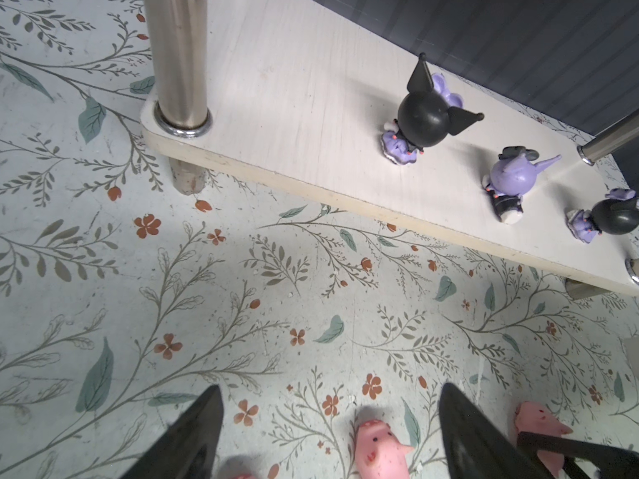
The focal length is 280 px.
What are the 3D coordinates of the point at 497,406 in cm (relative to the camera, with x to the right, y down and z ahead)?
(16.0, 14.0, 24.6)

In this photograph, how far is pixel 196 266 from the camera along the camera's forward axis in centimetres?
20.3

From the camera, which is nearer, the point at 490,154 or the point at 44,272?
the point at 44,272

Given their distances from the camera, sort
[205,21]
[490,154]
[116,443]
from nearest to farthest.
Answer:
[205,21]
[116,443]
[490,154]

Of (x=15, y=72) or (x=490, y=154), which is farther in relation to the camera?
(x=490, y=154)

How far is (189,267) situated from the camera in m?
0.201

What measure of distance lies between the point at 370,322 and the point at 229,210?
0.471ft

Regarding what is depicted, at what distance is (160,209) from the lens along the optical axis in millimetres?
210

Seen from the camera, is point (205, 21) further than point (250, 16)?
No

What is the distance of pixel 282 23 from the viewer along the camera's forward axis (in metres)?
0.239

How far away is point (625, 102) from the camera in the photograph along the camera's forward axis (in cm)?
55.1

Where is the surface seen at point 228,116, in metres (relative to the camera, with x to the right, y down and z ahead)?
(-0.057, -0.073, 0.182)

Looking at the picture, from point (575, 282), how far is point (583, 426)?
0.154 meters

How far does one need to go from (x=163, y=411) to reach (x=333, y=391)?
0.352 ft

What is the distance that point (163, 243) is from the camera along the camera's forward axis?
0.201 meters

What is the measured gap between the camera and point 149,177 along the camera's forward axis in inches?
8.50

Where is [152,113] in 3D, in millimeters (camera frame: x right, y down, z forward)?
(-94, -67, 163)

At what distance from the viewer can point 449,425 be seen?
0.278 ft

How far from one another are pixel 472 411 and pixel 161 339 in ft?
0.573

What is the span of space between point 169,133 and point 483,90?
527 millimetres

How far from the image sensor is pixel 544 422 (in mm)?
230

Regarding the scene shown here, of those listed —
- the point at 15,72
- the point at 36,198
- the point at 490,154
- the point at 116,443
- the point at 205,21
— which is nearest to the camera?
the point at 205,21

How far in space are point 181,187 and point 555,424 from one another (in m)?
0.353
